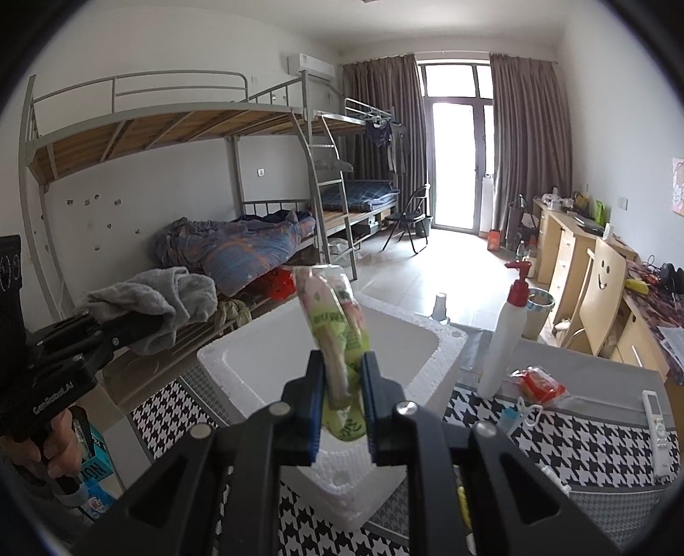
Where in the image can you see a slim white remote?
(655, 432)

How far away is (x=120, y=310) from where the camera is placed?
12.0 centimetres

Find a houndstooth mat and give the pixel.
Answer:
[577,440]

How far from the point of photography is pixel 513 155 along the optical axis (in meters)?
2.53

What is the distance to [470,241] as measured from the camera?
10.497ft

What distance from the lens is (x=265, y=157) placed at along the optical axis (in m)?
2.61

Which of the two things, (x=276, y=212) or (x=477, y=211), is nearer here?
(x=276, y=212)

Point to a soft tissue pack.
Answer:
[337,325]

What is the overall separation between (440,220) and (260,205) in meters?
2.62

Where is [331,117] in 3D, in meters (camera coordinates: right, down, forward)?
(-0.099, -1.494, 1.906)

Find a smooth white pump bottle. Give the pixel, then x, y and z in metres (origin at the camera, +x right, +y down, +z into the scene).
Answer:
[504, 337], at (0.196, 0.056, 0.271)

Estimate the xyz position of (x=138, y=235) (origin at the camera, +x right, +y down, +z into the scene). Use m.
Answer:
(-1.662, -0.454, 1.626)

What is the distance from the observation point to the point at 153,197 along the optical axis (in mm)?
1661

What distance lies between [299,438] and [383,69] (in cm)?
433.9

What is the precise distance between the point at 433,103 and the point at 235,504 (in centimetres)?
420.3

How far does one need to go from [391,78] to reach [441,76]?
2.459ft

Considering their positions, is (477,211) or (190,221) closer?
(190,221)

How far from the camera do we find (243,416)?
0.15 meters

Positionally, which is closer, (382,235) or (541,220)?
(541,220)

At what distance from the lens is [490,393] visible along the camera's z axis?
30.9 cm

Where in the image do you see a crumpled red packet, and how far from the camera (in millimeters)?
(541, 385), 286 millimeters

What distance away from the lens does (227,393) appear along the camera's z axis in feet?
0.54
